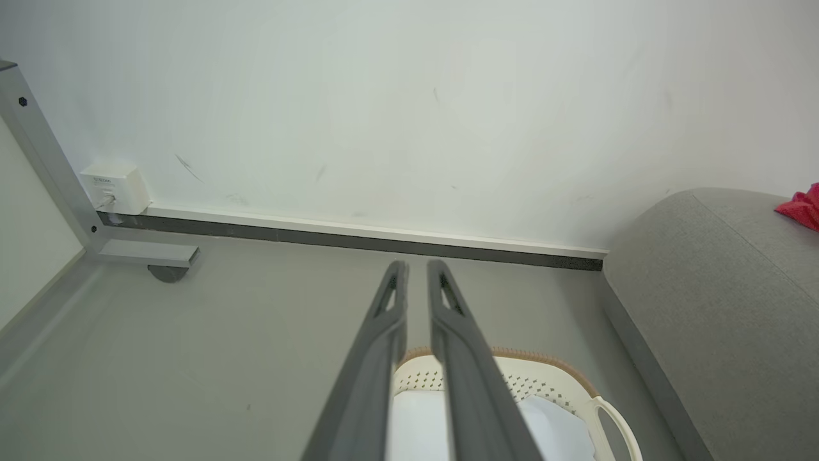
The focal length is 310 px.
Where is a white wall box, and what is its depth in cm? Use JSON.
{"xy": [114, 187], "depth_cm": 58.6}
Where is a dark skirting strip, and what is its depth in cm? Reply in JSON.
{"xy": [359, 240], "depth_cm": 74.7}
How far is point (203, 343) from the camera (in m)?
0.53
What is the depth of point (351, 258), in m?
0.74
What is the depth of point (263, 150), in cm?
59.7
